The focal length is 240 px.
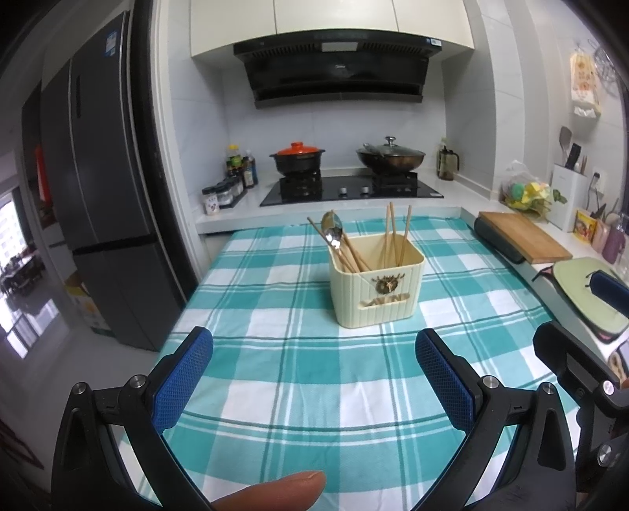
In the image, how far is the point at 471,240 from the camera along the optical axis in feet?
2.185

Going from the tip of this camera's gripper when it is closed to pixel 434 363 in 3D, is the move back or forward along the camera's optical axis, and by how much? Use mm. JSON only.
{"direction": "back", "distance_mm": 46}

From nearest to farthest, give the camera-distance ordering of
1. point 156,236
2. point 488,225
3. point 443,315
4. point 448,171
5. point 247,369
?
point 247,369, point 443,315, point 488,225, point 156,236, point 448,171

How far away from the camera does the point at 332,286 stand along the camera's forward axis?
0.449 metres

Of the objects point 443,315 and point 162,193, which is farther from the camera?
point 162,193

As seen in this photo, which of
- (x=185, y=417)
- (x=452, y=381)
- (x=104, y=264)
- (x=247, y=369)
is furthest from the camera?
(x=104, y=264)

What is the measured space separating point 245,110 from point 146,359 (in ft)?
5.331

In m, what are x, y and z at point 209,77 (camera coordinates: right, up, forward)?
(-0.504, 0.894, 0.856)

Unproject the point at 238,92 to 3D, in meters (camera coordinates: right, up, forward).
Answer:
(-0.408, 0.921, 1.060)

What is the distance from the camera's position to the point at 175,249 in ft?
2.751

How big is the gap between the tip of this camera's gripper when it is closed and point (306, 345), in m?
0.301

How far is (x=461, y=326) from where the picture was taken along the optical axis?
0.394 meters

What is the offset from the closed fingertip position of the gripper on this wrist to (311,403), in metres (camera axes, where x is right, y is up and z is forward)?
(-0.002, -0.173, 0.179)

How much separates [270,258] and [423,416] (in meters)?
0.545

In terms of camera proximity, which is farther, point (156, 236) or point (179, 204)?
point (156, 236)

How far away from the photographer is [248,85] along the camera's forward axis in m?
1.042

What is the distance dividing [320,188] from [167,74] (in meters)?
0.802

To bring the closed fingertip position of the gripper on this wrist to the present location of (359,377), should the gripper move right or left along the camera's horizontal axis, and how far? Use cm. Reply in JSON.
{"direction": "right", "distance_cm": 7.3}

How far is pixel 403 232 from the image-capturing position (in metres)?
0.748

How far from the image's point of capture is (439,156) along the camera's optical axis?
115.2 centimetres

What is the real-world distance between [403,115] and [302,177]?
2.300ft

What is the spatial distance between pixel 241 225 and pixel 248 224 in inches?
1.08

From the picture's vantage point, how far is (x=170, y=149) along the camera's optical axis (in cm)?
65.8

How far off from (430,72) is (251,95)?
1023mm

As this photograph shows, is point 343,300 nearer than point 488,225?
Yes

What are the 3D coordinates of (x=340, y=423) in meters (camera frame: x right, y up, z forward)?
(0.038, -0.223, 0.278)

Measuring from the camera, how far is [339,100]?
3.412ft
